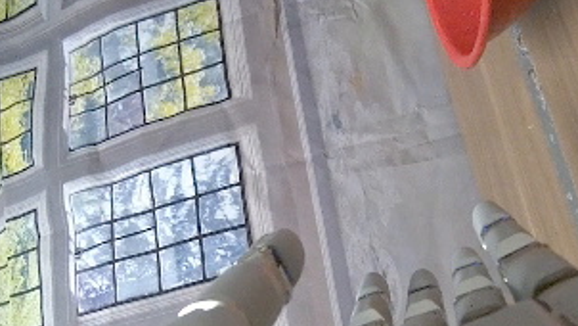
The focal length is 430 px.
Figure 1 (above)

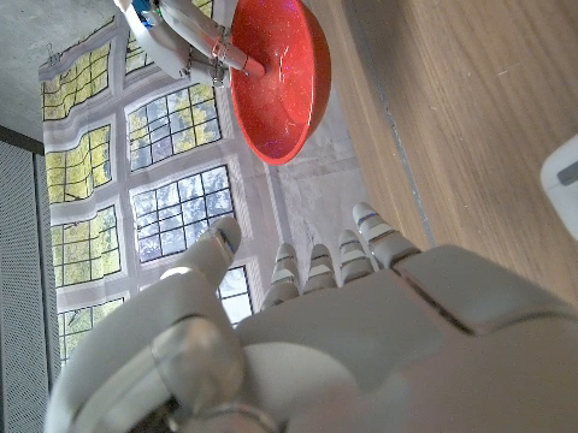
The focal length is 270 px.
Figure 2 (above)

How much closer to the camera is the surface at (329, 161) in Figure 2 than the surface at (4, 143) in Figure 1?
0.151 m
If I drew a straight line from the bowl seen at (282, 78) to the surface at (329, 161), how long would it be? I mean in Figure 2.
0.304 m
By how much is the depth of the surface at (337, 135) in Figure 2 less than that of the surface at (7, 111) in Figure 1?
0.156 m
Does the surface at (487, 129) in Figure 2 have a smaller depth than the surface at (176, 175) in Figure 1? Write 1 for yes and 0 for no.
1
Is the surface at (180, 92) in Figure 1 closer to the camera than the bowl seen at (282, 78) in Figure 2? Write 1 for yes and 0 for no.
0
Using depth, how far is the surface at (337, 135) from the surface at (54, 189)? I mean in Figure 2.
0.825 m
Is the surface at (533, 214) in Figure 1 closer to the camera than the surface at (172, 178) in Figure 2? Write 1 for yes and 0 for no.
1
